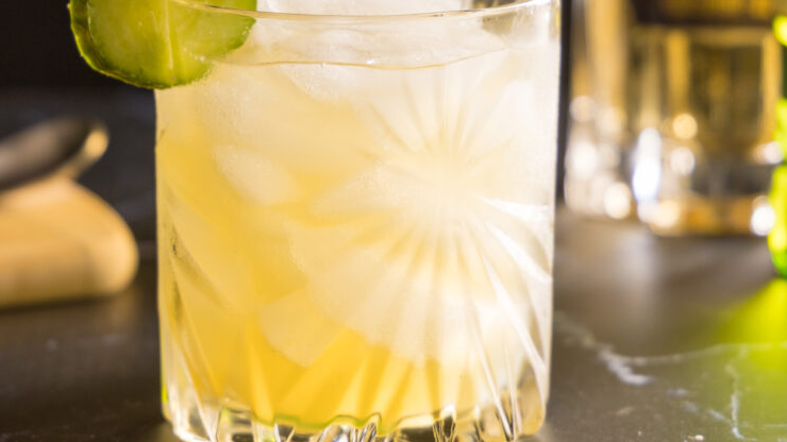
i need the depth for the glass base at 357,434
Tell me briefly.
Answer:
Depth: 531 millimeters.
